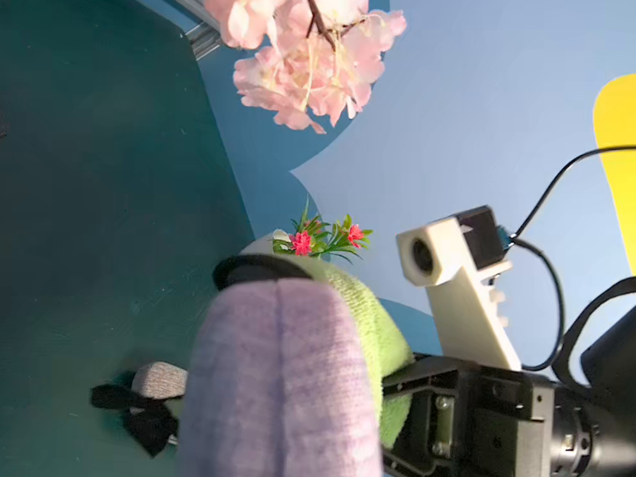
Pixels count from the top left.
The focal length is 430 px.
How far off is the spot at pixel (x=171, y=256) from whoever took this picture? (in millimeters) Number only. 471
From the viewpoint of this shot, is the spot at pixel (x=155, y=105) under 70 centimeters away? yes
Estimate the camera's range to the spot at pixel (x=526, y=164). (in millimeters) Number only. 643
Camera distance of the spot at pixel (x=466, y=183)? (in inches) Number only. 26.0
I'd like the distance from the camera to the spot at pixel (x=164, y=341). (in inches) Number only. 16.5
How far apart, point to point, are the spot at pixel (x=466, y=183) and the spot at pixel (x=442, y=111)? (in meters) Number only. 0.103
